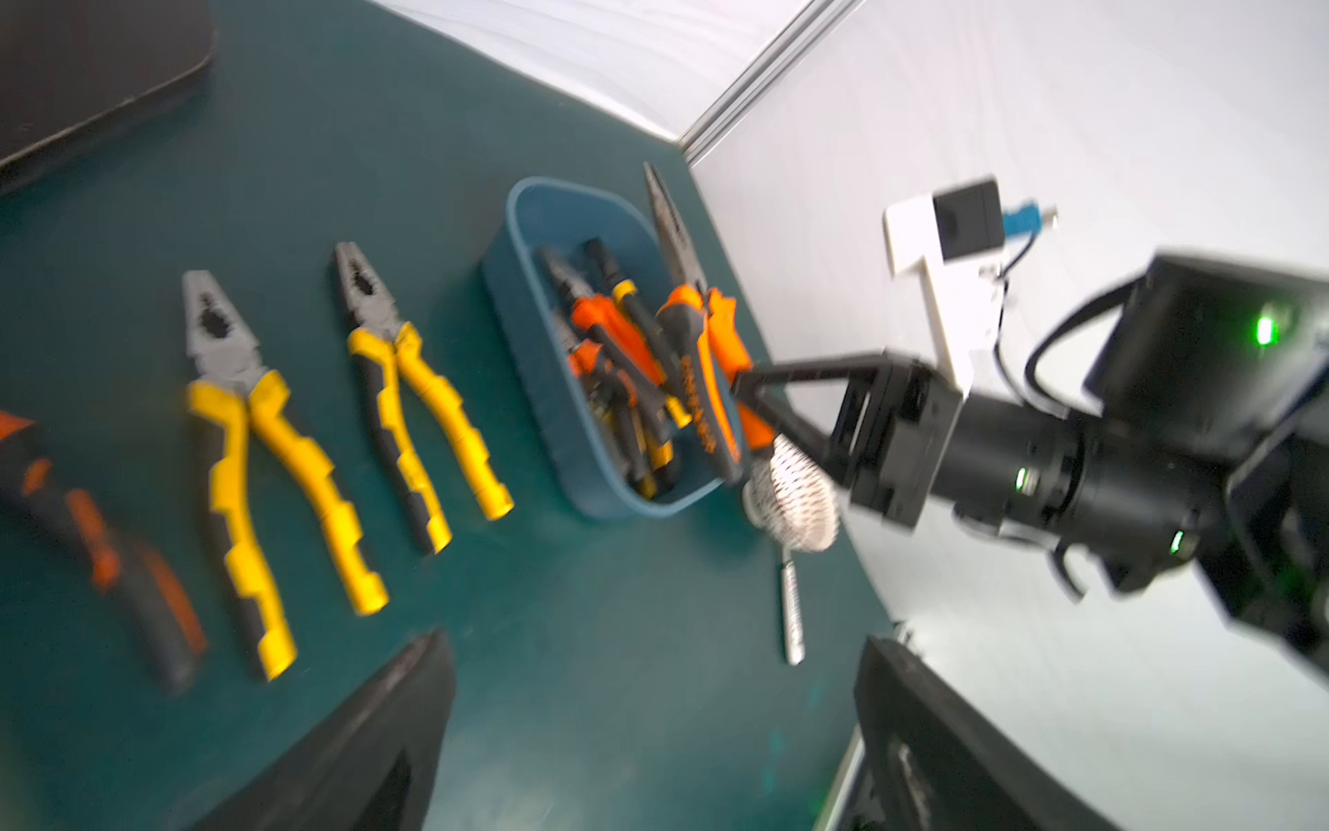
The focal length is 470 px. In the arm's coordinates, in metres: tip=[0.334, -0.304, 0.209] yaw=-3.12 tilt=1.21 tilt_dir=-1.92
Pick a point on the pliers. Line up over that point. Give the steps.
Pliers: at (237, 393)
Going straight down, the gripper lands at: (359, 703)
Gap right in the picture ~ -0.091 m
Gap up in the picture ~ 0.109 m
Picture right, in the arm's axes = (cos(yaw), sin(yaw)) = (cos(-3.12), sin(-3.12)) = (-1.000, -0.022)
Picture up, in the arm's axes = (-sin(yaw), cos(yaw)) = (0.022, -1.000)
Move = gap right * picture right + gap up * picture up = -0.091 * (-1.000, -0.022) + 0.109 * (0.022, -1.000) = (0.093, -0.107) m
Goal = tip + move = (0.334, -0.304) + (0.093, -0.107) = (0.427, -0.411) m
Length of the move = sqrt(0.093**2 + (-0.107)**2) = 0.142 m
Lined up to begin with (within 0.02 m)? 0.142 >= 0.02, so no
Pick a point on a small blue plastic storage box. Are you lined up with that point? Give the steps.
Small blue plastic storage box: at (556, 215)
Going straight down, the gripper lands at: (359, 703)
Gap right in the picture ~ 0.029 m
Gap up in the picture ~ 0.315 m
Picture right, in the arm's axes = (cos(yaw), sin(yaw)) = (cos(-3.12), sin(-3.12)) = (-1.000, -0.022)
Picture up, in the arm's axes = (-sin(yaw), cos(yaw)) = (0.022, -1.000)
Move = gap right * picture right + gap up * picture up = 0.029 * (-1.000, -0.022) + 0.315 * (0.022, -1.000) = (-0.022, -0.316) m
Goal = tip + move = (0.334, -0.304) + (-0.022, -0.316) = (0.312, -0.620) m
Length of the move = sqrt((-0.022)**2 + (-0.316)**2) = 0.317 m
Lined up (within 0.02 m)? 0.317 >= 0.02, so no
